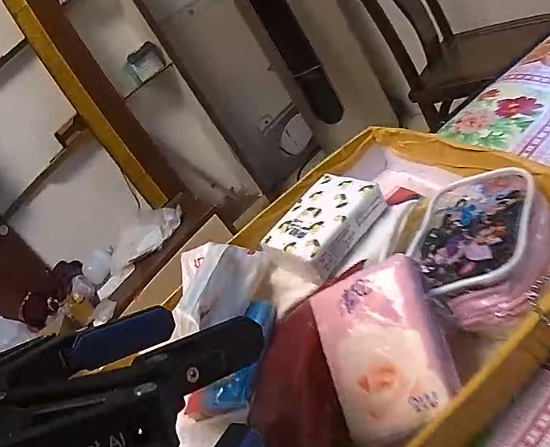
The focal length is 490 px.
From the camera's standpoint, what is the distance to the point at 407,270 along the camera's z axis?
0.214 m

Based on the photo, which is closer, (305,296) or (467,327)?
(467,327)

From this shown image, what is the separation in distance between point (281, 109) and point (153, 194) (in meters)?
0.694

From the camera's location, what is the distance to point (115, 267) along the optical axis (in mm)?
1849

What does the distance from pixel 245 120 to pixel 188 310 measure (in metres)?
1.980

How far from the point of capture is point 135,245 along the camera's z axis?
185.2 cm

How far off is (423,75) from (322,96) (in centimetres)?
70.8

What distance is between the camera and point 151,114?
1.991 m

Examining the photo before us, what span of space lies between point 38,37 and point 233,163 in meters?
1.021

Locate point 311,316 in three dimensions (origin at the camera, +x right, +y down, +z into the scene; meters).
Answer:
(0.019, 0.048, 0.254)

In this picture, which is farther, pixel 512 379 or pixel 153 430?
pixel 512 379

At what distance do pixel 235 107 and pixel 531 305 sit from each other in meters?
2.063

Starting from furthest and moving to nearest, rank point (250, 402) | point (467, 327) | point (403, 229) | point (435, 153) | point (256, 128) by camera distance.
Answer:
1. point (256, 128)
2. point (435, 153)
3. point (403, 229)
4. point (250, 402)
5. point (467, 327)

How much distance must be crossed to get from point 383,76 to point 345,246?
1.999m

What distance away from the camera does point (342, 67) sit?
75.41 inches

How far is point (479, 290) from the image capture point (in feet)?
0.682

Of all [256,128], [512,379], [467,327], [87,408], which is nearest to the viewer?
[87,408]

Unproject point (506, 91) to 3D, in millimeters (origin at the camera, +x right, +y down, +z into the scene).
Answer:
(200, -125, 401)

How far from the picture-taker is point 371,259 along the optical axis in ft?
0.984

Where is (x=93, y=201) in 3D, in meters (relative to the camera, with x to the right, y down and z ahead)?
(-0.772, -0.110, 1.985)

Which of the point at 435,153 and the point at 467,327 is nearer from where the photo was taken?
the point at 467,327

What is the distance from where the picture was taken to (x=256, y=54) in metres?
2.131

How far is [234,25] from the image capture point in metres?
2.060
